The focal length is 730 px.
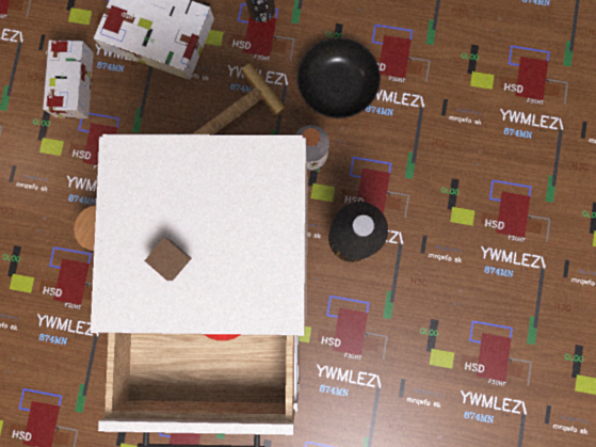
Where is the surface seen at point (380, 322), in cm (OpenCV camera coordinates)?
(15.1, 18.2, 135.6)

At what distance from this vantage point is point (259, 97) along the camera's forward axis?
137.4cm

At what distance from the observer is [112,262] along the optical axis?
894mm

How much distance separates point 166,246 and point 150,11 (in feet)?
2.161

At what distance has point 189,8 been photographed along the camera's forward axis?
1.346 metres

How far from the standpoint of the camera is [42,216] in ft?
4.542

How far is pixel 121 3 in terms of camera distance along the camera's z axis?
134.9 cm

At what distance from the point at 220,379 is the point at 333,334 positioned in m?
0.400

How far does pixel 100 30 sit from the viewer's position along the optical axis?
4.416 ft

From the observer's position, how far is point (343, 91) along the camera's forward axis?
138.8cm

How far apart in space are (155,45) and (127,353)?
0.621 meters

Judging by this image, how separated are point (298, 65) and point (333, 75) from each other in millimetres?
71

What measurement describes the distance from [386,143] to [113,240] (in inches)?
25.57

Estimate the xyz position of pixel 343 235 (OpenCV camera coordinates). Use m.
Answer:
(0.069, 0.018, 1.108)

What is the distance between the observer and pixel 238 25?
140.7 centimetres

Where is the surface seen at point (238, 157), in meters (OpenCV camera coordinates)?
(-0.074, -0.082, 0.902)

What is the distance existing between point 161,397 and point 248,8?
73.7cm

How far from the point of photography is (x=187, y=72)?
4.459ft
